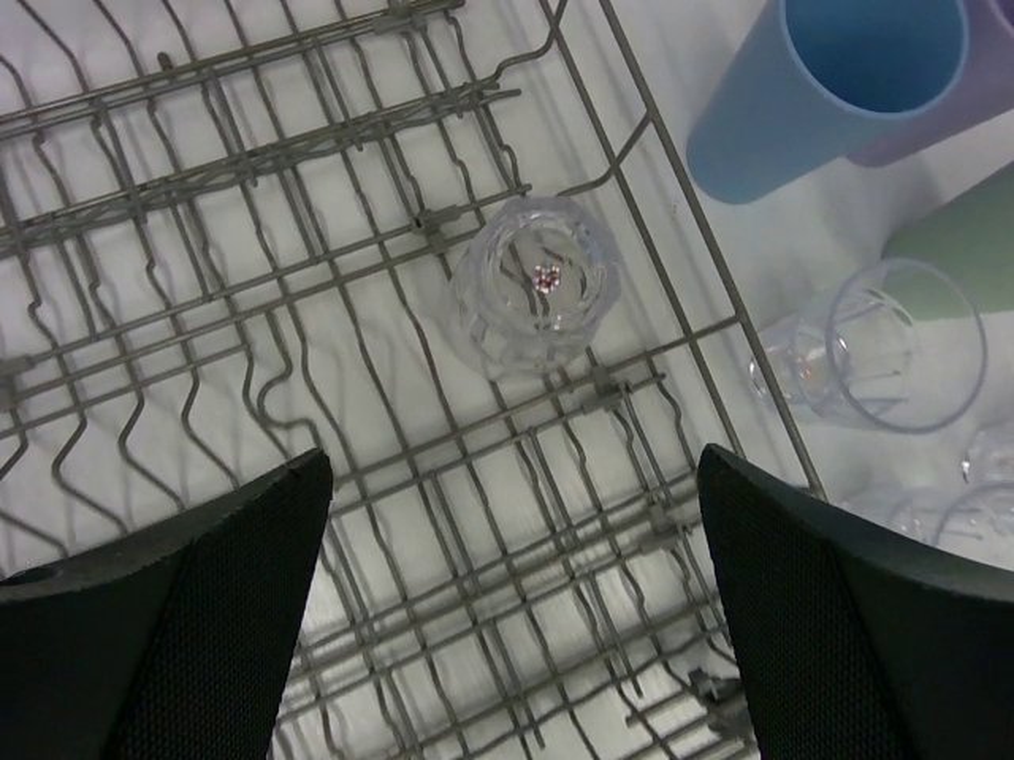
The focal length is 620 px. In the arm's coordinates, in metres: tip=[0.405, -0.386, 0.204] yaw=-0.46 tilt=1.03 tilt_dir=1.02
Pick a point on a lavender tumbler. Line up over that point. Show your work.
Lavender tumbler: at (984, 94)
Where the gripper would land: (465, 467)
Gap right in the picture: about 0.244 m
Gap up in the picture: about 0.177 m
Picture right, in the arm's axes = (cos(yaw), sin(yaw)) = (cos(-0.46), sin(-0.46)) = (0.896, -0.444)
Picture up, in the arm's axes = (-sin(yaw), cos(yaw)) = (0.444, 0.896)
Move = gap right * picture right + gap up * picture up = 0.244 * (0.896, -0.444) + 0.177 * (0.444, 0.896) = (0.297, 0.050) m
Goal = tip + move = (0.405, -0.386) + (0.297, 0.050) = (0.702, -0.336) m
Length of the move = sqrt(0.297^2 + 0.050^2) = 0.301 m
Lined up before moving (within 0.02 m)? 0.301 >= 0.02, so no
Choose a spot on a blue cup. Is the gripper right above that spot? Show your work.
Blue cup: at (783, 98)
Where the gripper would land: (465, 467)
Gap right in the picture: about 0.131 m
Gap up in the picture: about 0.157 m
Picture right, in the arm's axes = (cos(yaw), sin(yaw)) = (cos(-0.46), sin(-0.46)) = (0.896, -0.444)
Picture up, in the arm's axes = (-sin(yaw), cos(yaw)) = (0.444, 0.896)
Move = gap right * picture right + gap up * picture up = 0.131 * (0.896, -0.444) + 0.157 * (0.444, 0.896) = (0.187, 0.083) m
Goal = tip + move = (0.405, -0.386) + (0.187, 0.083) = (0.592, -0.303) m
Length of the move = sqrt(0.187^2 + 0.083^2) = 0.205 m
Lined up (within 0.02 m)? 0.205 >= 0.02, so no
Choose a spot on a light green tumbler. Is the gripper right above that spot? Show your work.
Light green tumbler: at (967, 238)
Where the gripper would land: (465, 467)
Gap right in the picture: about 0.254 m
Gap up in the picture: about 0.115 m
Picture right, in the arm's axes = (cos(yaw), sin(yaw)) = (cos(-0.46), sin(-0.46)) = (0.896, -0.444)
Picture up, in the arm's axes = (-sin(yaw), cos(yaw)) = (0.444, 0.896)
Move = gap right * picture right + gap up * picture up = 0.254 * (0.896, -0.444) + 0.115 * (0.444, 0.896) = (0.279, -0.010) m
Goal = tip + move = (0.405, -0.386) + (0.279, -0.010) = (0.684, -0.396) m
Length of the move = sqrt(0.279^2 + (-0.010)^2) = 0.279 m
Lined up (within 0.02 m)? 0.279 >= 0.02, so no
